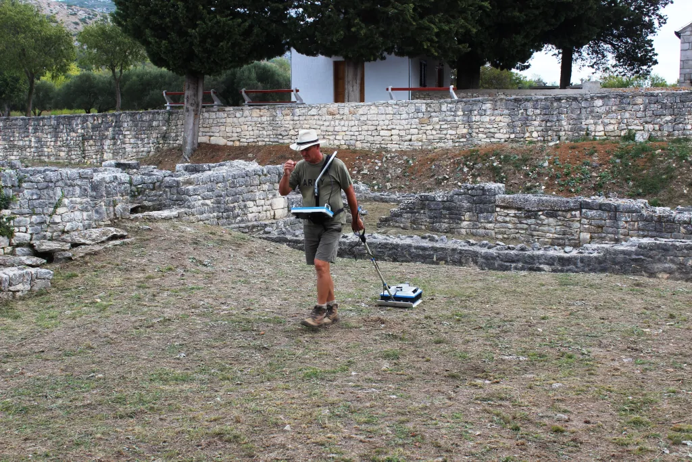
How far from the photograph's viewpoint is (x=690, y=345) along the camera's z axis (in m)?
5.44

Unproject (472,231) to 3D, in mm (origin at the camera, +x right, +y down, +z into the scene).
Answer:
(2597, 14, 13781)

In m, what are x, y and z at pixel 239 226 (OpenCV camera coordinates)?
(-1.96, -0.07, 12.36)

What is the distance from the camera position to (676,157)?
18.0 metres

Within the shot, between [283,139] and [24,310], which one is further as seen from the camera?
[283,139]

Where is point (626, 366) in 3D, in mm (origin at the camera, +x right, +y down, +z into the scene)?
(2081, 1007, 4984)

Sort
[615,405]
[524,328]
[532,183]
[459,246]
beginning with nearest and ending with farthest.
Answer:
[615,405], [524,328], [459,246], [532,183]

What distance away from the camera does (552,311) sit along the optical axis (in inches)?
261

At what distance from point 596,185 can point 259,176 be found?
9690 millimetres

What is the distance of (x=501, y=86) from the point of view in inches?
1566

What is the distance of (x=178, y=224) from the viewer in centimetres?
1062

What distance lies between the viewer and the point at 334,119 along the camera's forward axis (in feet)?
80.3

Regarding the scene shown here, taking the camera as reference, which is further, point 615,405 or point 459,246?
point 459,246

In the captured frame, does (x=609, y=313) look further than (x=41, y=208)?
No

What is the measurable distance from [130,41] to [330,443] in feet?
110

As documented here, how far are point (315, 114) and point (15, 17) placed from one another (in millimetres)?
18940

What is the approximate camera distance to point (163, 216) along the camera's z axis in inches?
425

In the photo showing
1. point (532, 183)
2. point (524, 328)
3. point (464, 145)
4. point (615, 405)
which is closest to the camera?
point (615, 405)

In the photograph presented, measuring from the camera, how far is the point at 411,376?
487 cm

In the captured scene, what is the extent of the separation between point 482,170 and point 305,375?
52.8 feet

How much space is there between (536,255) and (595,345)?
4.25m

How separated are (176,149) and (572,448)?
2626 centimetres

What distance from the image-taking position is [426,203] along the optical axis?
14359 millimetres
